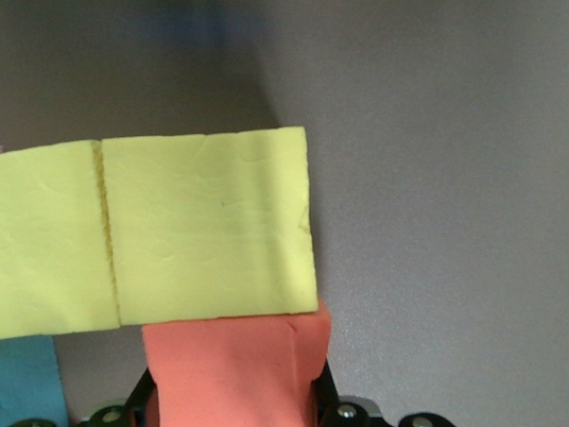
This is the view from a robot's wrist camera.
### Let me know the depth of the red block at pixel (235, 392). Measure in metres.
0.131

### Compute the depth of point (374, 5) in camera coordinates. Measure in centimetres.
18.2

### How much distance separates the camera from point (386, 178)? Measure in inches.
7.4

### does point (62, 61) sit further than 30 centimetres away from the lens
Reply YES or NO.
NO

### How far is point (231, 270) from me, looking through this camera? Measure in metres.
0.129

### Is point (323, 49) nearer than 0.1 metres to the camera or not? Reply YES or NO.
NO

